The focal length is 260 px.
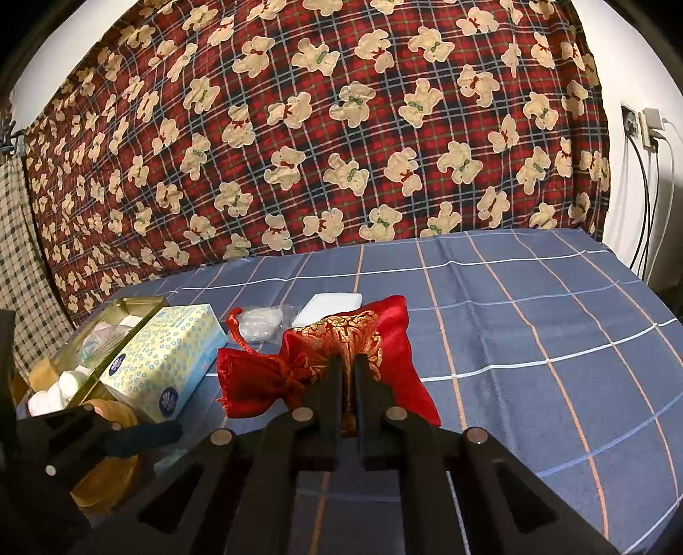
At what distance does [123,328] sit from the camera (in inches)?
10.27

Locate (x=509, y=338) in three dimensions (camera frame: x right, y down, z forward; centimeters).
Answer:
(14.7, 4.0, 19.9)

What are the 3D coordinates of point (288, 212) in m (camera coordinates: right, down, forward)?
(-0.095, -0.138, 0.426)

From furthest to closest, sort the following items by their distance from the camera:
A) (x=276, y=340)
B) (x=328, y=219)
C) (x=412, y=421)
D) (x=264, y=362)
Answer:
(x=328, y=219), (x=276, y=340), (x=264, y=362), (x=412, y=421)

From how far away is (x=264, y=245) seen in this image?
0.471m

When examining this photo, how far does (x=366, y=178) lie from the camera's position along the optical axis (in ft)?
1.274

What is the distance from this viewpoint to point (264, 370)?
0.116m

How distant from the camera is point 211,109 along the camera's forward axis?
308mm

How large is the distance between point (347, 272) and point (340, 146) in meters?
0.197

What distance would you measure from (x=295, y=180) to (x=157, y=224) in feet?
1.041

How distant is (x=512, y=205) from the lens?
371 mm

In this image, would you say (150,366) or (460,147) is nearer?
(150,366)

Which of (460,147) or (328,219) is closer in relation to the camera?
(460,147)

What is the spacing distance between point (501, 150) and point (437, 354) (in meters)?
0.351

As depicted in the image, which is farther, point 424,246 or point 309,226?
point 309,226

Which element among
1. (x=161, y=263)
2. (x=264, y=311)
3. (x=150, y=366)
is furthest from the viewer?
(x=161, y=263)

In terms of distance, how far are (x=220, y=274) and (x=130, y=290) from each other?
0.346 meters

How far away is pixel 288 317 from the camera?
0.282 meters

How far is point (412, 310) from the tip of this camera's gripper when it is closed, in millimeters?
153

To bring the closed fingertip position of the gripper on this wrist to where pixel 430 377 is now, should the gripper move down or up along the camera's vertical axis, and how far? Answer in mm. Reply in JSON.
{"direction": "down", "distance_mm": 27}

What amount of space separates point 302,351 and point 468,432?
87 mm

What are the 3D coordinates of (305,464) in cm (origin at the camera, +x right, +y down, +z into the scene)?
(-1.1, 4.9, 6.4)

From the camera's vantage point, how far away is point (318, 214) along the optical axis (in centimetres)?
42.9

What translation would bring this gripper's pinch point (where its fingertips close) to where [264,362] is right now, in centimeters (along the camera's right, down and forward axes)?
(-4.0, -0.3, -1.0)

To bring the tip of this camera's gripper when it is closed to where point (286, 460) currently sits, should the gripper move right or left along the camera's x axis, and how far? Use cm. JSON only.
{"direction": "left", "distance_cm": 1.7}

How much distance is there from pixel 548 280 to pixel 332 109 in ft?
1.245

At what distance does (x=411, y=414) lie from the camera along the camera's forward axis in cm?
7.8
